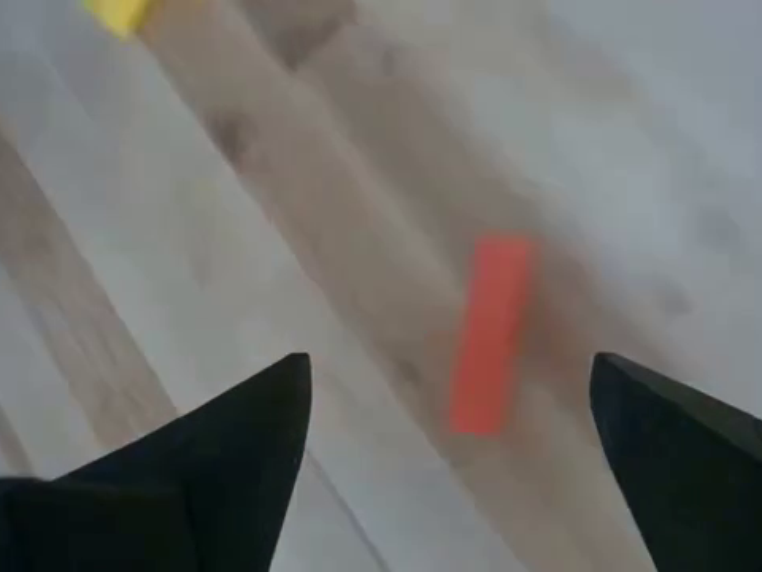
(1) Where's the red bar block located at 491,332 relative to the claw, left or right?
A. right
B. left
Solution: A
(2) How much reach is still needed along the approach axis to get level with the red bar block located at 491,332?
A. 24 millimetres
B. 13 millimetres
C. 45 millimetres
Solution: C
